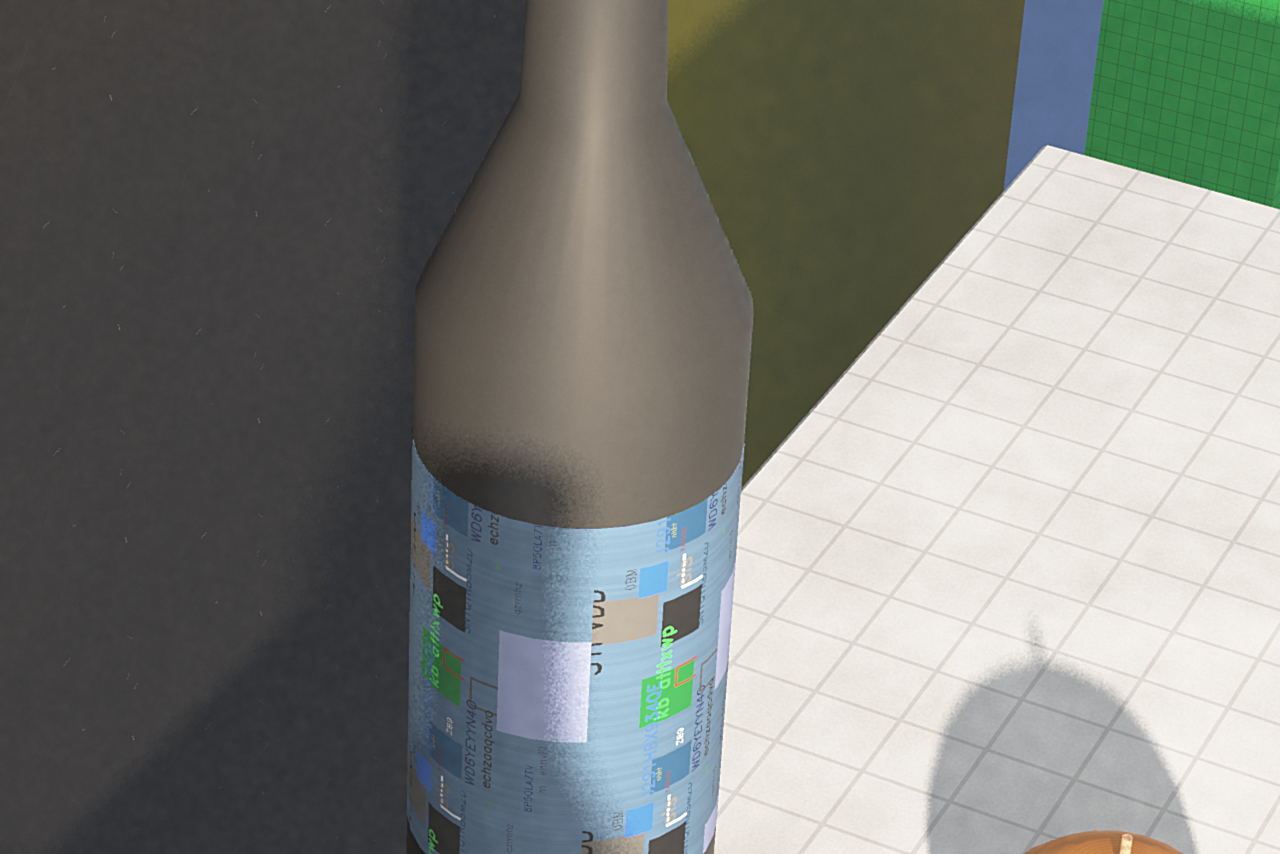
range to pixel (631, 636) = 0.863 meters
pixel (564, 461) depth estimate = 0.833 meters
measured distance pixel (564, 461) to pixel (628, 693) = 0.067 meters
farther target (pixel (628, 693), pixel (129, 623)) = Pixel (129, 623)
